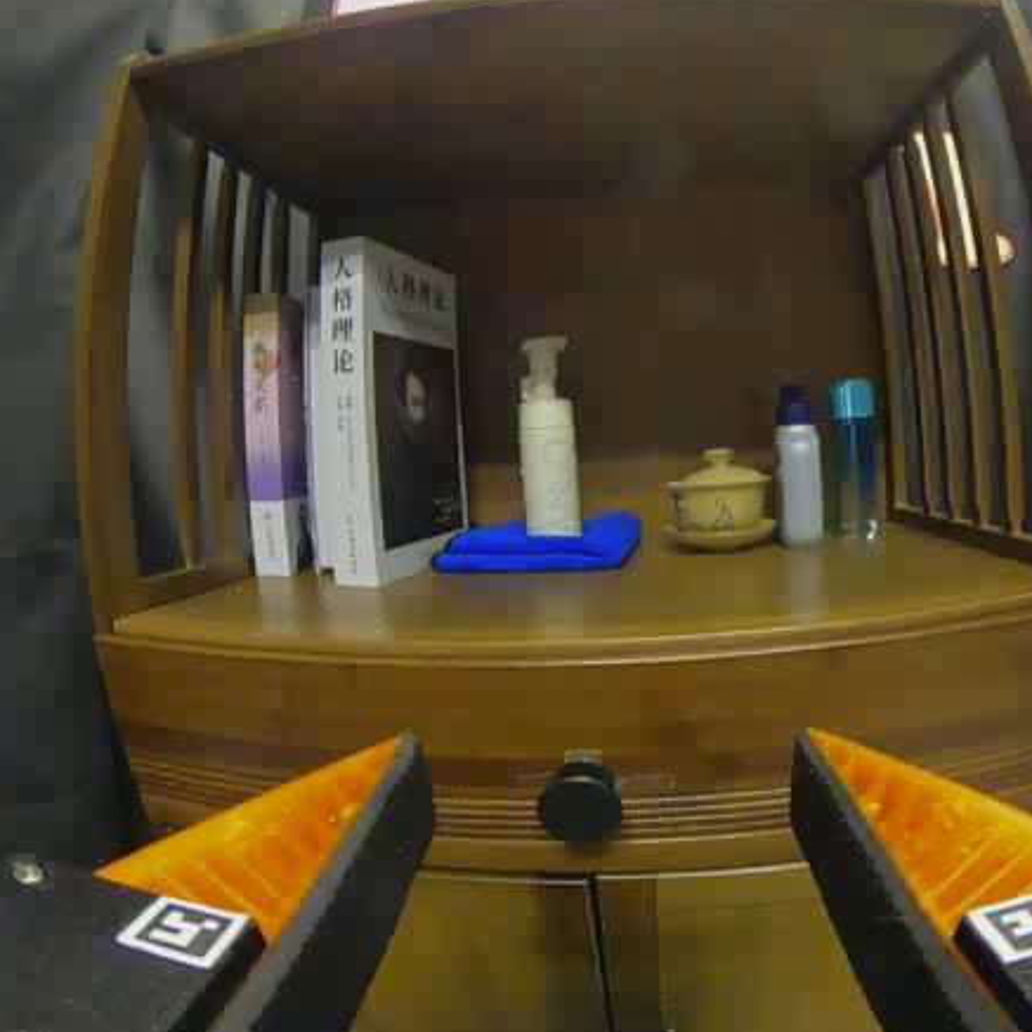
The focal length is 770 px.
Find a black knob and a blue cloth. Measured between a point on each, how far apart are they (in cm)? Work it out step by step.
Black knob: pixel (577, 797), depth ≈ 28.5 cm
Blue cloth: pixel (494, 549), depth ≈ 53.9 cm
Gap in the image plane ≈ 9.9 cm
Depth gap = 53.9 - 28.5 = 25.4 cm
Total distance = √(gap in the image plane² + depth gap²) = √(9.9² + 25.4²) = 27.3 cm
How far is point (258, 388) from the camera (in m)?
0.53
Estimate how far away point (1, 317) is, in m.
0.79
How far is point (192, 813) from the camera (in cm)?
32.3
